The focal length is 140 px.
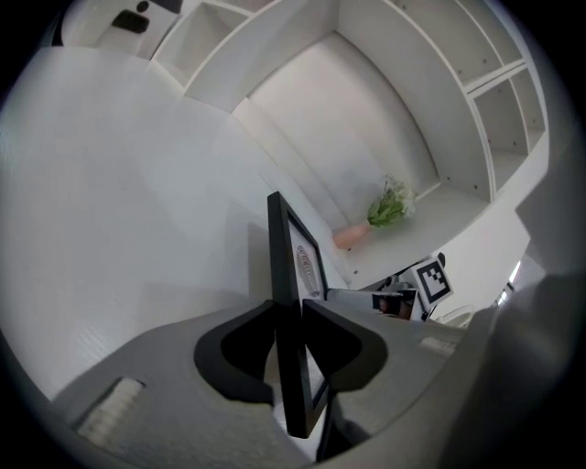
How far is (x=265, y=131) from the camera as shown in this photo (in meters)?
0.41

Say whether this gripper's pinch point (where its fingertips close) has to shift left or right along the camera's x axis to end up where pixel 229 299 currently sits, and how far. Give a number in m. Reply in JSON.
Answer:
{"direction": "left", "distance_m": 0.060}

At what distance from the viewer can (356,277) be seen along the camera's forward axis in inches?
15.44

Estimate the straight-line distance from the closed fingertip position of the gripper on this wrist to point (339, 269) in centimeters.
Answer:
28.9

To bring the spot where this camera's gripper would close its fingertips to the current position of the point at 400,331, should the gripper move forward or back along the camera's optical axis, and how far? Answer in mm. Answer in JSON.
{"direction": "back", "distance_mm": 66}

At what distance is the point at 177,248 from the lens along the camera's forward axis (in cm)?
9.3

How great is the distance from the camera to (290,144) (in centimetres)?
42.7

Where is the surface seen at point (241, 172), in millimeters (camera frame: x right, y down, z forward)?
(-90, -110, 235)

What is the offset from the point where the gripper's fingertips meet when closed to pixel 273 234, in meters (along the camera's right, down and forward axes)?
(-0.023, -0.051, 0.010)

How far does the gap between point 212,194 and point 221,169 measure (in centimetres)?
6.6

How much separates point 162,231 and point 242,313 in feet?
0.30

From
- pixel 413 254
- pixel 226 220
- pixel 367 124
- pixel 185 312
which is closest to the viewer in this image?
pixel 185 312

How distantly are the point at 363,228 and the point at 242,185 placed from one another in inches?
14.84

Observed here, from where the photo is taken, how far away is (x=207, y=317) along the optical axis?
0.204ft

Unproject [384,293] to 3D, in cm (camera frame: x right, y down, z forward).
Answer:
(12.5, 8.2, 15.5)

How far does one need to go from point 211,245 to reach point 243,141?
1.080ft

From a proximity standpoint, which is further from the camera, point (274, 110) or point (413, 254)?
point (274, 110)

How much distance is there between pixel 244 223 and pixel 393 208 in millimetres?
390

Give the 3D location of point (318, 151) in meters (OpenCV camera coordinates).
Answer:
(0.095, -0.277, 0.428)

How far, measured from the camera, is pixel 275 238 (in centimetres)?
11.8

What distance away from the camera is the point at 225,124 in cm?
29.8

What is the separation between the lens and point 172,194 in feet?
0.36

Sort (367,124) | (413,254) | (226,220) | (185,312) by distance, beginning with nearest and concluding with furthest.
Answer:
(185,312)
(226,220)
(413,254)
(367,124)

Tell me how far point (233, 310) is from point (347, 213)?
0.52 m

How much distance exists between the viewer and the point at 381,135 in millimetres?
358

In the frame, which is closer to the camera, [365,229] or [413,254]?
[413,254]

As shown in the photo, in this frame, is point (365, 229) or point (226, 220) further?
point (365, 229)
